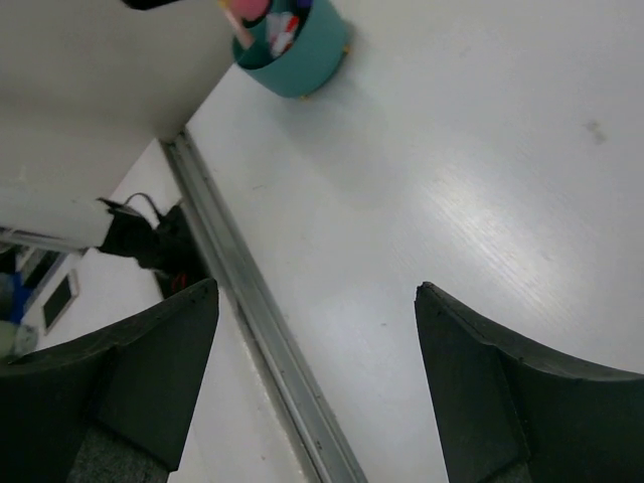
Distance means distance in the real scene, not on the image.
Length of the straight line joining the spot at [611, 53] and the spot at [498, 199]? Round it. Roughly 0.17 m in a straight line.
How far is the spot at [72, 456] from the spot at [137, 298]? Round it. Estimated: 0.70 m.
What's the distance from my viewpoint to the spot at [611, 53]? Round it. About 0.37 m.
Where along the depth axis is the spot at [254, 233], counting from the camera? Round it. It's about 0.58 m away.
